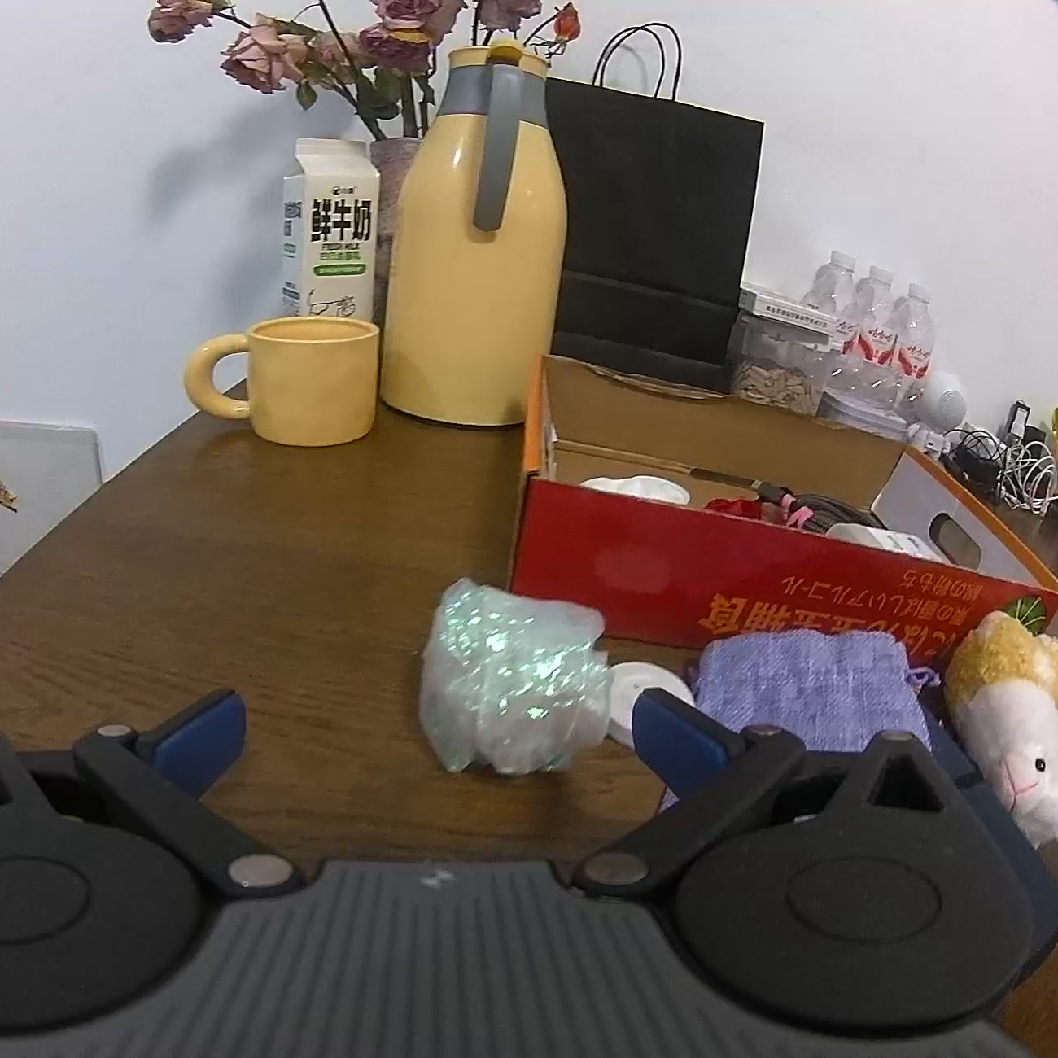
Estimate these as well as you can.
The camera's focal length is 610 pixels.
What width must the gripper clear to close on the crumpled iridescent plastic bag at <509, 680>?
5.7 centimeters
Camera-to-crumpled iridescent plastic bag at <509, 680> range?
16.8 centimeters
Depth comparison between the brown wooden table at <249, 553> and the lilac knitted pouch at <810, 680>: which is farther?
The brown wooden table
